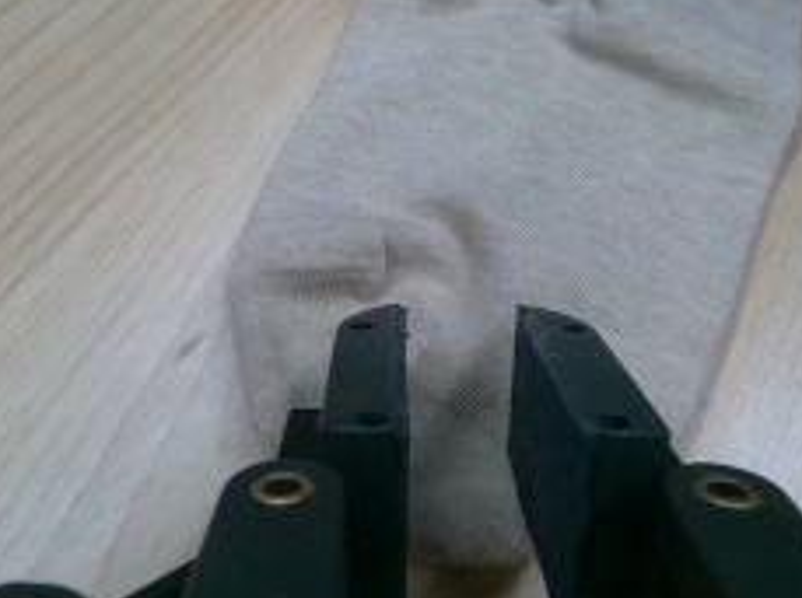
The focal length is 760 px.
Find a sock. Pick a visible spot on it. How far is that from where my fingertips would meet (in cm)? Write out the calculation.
Where the fingertips would meet: at (450, 379), depth ≈ 11.4 cm
Sock: at (530, 159), depth ≈ 11.9 cm
Forward = object depth - fingertip depth = 11.9 - 11.4 = 0.5 cm
Right of the fingertips ≈ 1.3 cm
Down from the fingertips ≈ -3.4 cm
Distance = √(forward² + right² + down²) = √(0.5² + 1.3² + (-3.4)²) = 3.7 cm
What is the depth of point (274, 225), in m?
0.112
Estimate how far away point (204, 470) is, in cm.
11.1
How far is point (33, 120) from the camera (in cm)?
13.8
